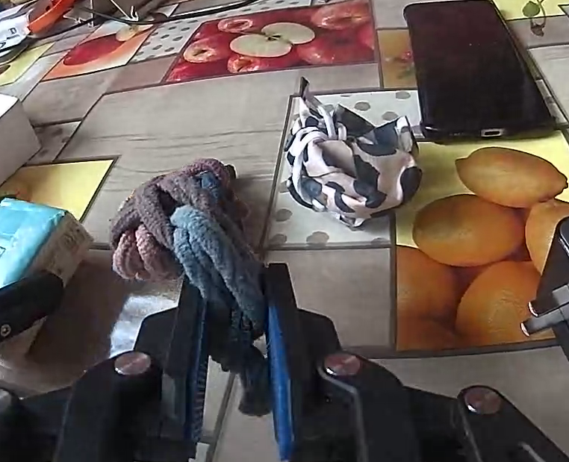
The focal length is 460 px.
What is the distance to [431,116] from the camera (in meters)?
0.229

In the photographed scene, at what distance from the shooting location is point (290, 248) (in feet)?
0.643

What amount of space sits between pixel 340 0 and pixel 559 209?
283 millimetres

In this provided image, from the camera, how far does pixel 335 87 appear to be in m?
0.274

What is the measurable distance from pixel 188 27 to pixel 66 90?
12.9 centimetres

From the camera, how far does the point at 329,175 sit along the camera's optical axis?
0.568ft

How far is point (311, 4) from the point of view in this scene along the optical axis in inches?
14.79

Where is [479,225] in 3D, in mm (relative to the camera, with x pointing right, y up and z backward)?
(82, 0, -183)

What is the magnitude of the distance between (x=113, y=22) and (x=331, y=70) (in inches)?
12.95

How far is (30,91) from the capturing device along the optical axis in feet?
1.243

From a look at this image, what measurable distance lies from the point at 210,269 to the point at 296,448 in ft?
0.155

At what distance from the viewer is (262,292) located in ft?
0.345

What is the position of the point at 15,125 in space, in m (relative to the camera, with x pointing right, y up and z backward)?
(-0.183, 0.067, -0.270)

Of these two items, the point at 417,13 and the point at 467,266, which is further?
the point at 417,13

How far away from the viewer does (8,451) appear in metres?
0.056

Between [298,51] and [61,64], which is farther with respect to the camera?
[61,64]

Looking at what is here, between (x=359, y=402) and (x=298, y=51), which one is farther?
(x=298, y=51)

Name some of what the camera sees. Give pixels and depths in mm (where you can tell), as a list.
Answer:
- fruit-print tablecloth (318,301)
- black phone (474,68): 248 mm
